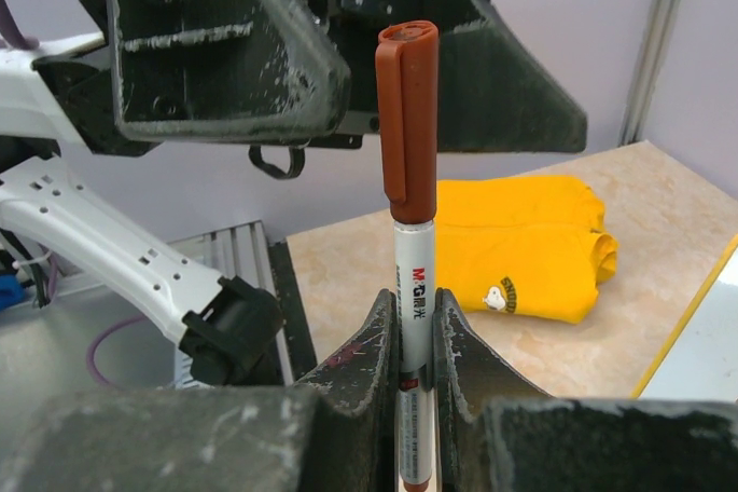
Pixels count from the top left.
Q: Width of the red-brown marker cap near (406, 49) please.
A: It's about 1.2 centimetres across.
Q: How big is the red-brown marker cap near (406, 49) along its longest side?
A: It's about 4.3 centimetres long.
